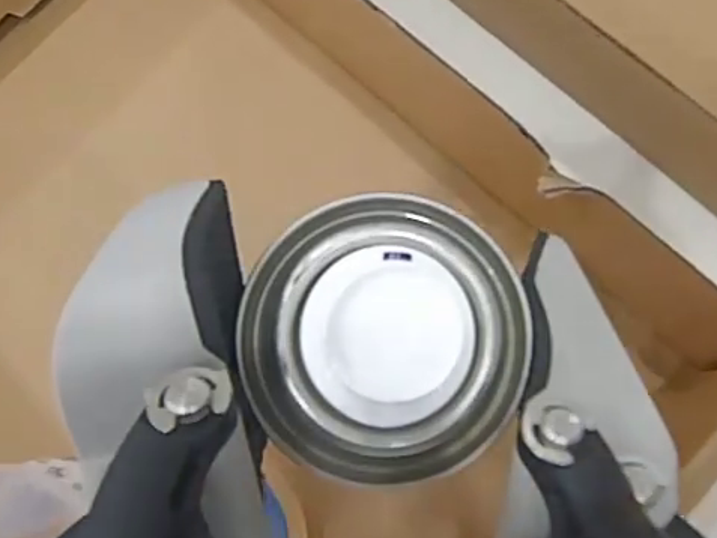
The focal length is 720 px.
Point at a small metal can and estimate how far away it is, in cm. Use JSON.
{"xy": [385, 319], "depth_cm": 11.1}
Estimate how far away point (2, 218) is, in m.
0.278
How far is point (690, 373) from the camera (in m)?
0.225
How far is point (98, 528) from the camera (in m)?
0.080
